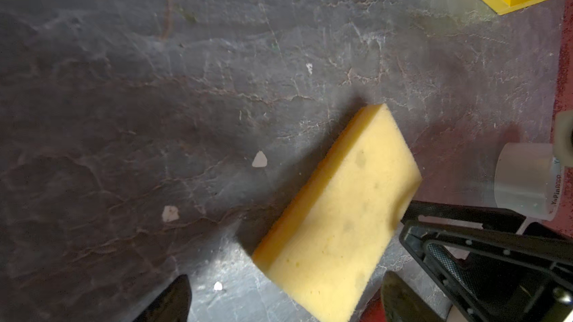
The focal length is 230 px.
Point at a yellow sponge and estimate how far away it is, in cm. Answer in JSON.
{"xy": [319, 251], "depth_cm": 12.2}
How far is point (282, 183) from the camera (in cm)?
13.2
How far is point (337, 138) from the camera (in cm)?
15.0
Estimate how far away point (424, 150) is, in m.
0.208
